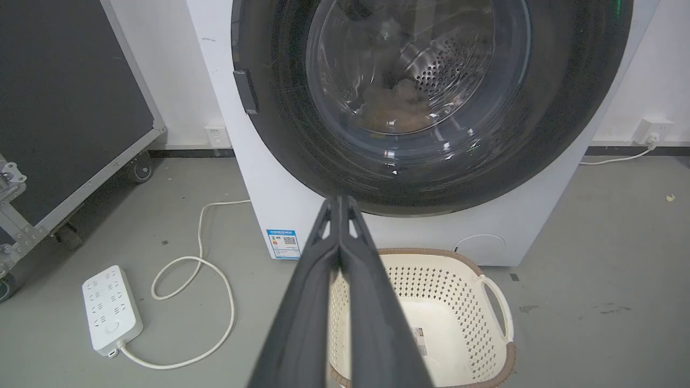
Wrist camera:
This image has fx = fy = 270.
Measured from the camera, the farther of the black wheeled case @ (x=65, y=97) and the door @ (x=425, y=91) is the black wheeled case.
Of pixel (x=611, y=127) and pixel (x=240, y=77), the one sitting further away is pixel (x=611, y=127).
Checking pixel (x=60, y=150) against pixel (x=278, y=106), the one with less depth is pixel (x=278, y=106).
